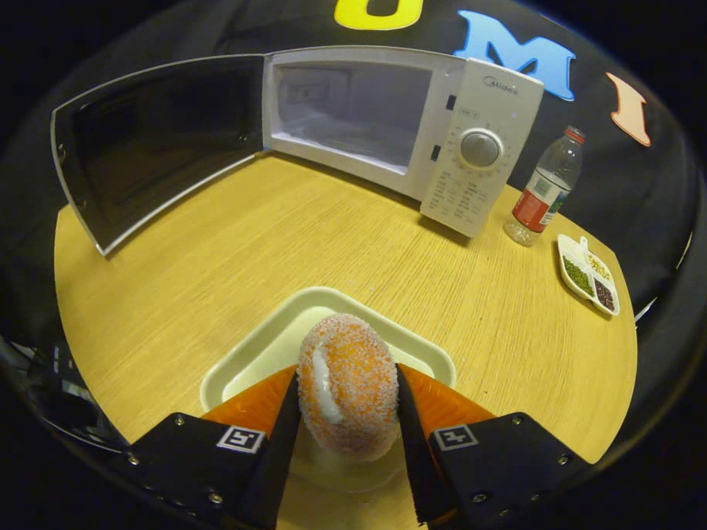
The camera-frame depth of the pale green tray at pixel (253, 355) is 16.6cm.
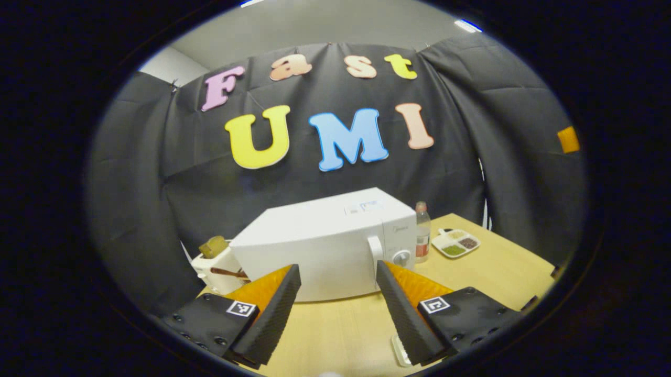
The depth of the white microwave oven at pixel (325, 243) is 32.5cm.
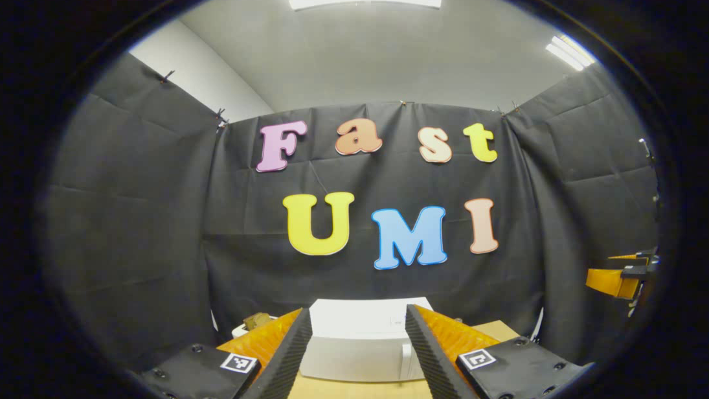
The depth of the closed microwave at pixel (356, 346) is 43.1cm.
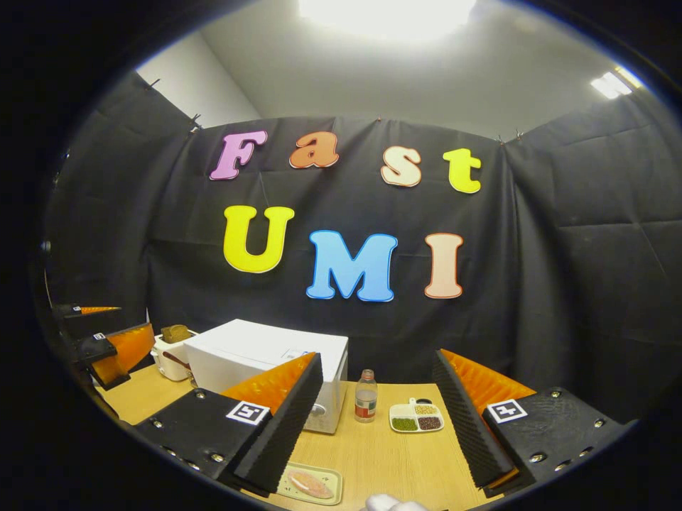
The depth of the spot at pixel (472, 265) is 86.0cm.
